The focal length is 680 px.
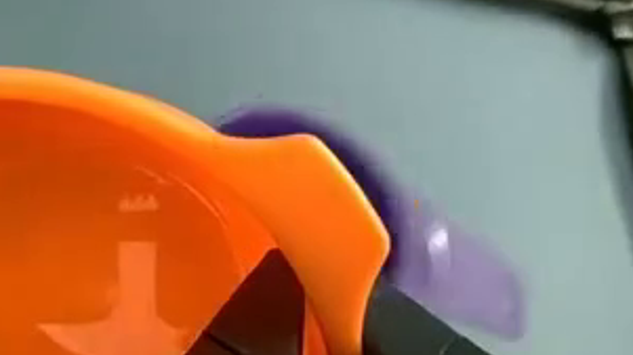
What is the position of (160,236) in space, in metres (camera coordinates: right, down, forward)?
(-0.027, 0.010, 0.117)

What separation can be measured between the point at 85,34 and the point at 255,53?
79 mm

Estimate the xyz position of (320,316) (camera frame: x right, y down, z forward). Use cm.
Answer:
(0.0, 1.6, 8.2)

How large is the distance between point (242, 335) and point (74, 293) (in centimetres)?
5.4

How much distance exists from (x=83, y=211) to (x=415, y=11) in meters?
0.30

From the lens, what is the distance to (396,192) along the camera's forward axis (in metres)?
0.32

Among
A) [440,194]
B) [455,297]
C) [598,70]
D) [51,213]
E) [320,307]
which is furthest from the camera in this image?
[598,70]

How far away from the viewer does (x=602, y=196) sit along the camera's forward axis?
364 mm

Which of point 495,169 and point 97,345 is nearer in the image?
point 97,345

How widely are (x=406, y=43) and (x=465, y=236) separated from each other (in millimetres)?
110

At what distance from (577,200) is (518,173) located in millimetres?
34

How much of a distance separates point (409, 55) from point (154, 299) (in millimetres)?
268

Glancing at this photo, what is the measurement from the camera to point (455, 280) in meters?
0.30

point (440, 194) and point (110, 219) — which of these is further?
point (440, 194)

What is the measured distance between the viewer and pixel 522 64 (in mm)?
390

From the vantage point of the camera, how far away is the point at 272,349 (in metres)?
0.07

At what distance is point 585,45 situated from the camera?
41.6cm

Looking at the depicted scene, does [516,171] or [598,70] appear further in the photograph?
[598,70]

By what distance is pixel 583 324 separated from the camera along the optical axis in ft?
1.05

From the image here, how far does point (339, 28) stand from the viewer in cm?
35.3

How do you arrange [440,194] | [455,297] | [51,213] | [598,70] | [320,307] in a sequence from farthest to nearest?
[598,70]
[440,194]
[455,297]
[51,213]
[320,307]

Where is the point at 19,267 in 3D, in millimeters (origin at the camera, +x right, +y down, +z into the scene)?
(-51, 16, 115)

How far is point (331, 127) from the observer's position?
32.0cm
